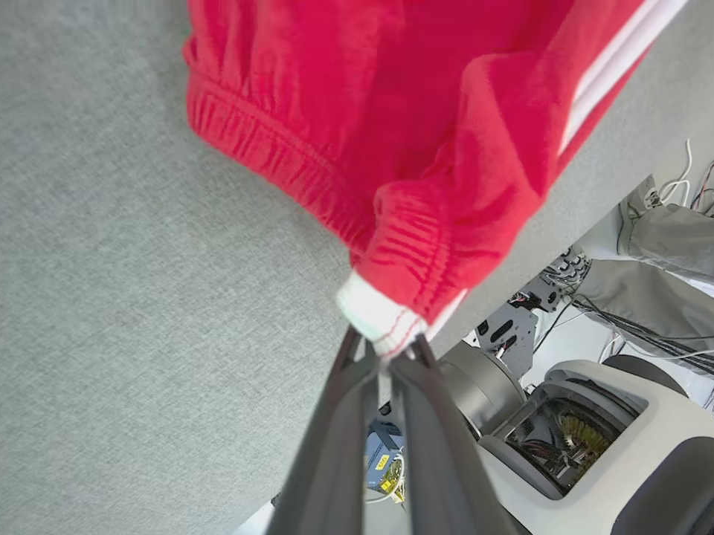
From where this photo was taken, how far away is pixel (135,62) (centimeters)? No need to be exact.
12 cm

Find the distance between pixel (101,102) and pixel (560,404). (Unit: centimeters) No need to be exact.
46 cm

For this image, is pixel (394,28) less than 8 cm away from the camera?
nope

